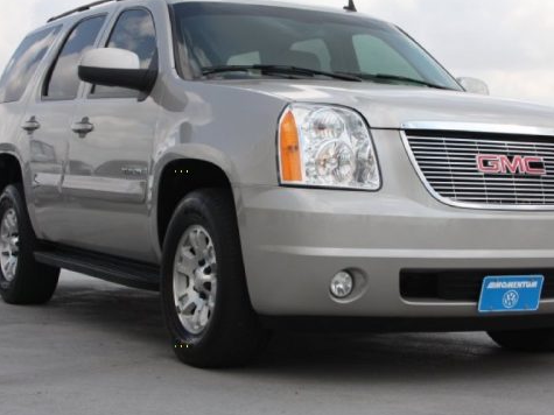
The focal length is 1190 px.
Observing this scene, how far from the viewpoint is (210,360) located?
5613 mm

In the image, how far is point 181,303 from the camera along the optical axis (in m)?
5.89

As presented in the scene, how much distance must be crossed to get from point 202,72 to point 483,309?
1947 mm

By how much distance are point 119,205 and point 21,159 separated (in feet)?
5.76

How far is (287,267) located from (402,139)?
0.78 metres

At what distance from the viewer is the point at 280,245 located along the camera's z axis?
517 cm

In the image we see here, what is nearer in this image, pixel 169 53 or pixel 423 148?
pixel 423 148

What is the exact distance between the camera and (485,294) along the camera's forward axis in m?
5.39

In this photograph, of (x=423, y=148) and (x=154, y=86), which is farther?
(x=154, y=86)

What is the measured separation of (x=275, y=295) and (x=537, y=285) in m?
1.25

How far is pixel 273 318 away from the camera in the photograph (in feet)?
17.5

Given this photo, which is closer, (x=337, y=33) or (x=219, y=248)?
(x=219, y=248)

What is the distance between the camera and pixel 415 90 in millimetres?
6032

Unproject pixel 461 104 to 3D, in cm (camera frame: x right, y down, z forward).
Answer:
(87, -49, 560)

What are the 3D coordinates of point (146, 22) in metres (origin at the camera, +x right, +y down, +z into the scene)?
(-0.75, -1.06, 6.86)

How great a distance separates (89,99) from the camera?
23.6ft

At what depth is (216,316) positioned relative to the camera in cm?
546

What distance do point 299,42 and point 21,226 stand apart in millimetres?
2608

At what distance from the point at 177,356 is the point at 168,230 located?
0.63m

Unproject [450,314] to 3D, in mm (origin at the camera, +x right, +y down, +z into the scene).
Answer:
(791, 486, 5388)

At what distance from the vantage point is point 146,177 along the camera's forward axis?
20.7 feet
